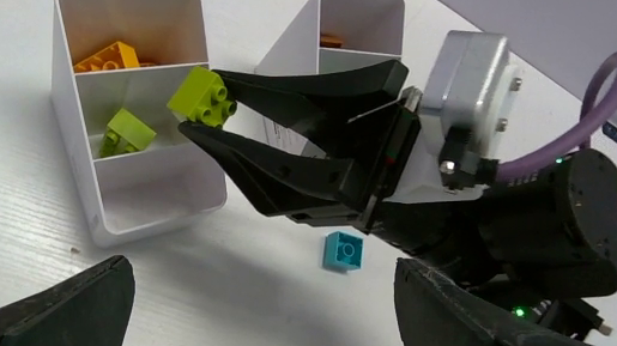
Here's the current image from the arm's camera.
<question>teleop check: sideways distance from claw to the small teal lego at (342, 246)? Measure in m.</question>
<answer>right: 0.068 m</answer>
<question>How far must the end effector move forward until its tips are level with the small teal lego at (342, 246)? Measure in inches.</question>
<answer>approximately 7.6 in</answer>
